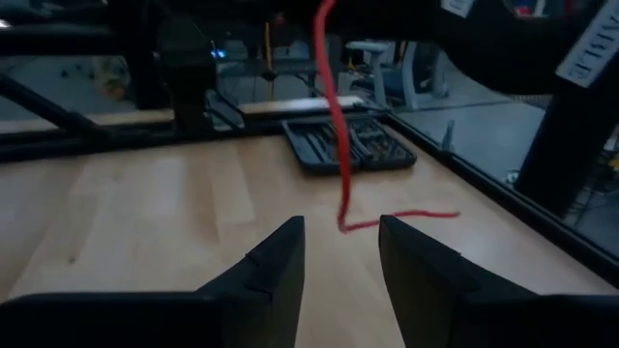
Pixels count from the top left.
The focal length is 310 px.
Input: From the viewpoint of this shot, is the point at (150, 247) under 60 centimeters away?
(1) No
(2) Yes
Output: 2
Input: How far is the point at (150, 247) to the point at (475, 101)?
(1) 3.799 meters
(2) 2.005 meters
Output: 1
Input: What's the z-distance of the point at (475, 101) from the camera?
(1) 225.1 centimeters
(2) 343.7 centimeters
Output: 2
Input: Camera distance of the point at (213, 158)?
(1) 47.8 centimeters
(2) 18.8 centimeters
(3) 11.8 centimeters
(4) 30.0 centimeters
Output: 1
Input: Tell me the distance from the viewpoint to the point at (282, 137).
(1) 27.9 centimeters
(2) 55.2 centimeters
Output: 2
